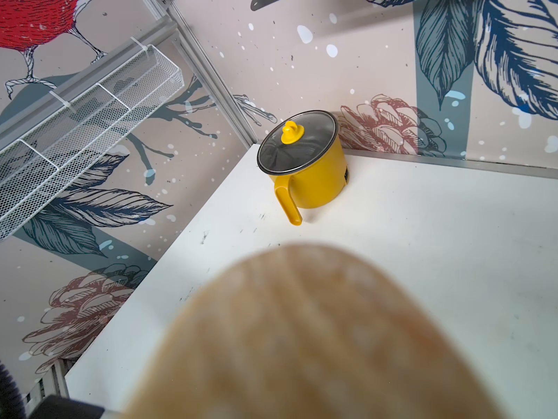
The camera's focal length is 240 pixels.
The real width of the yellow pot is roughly 14.2 cm.
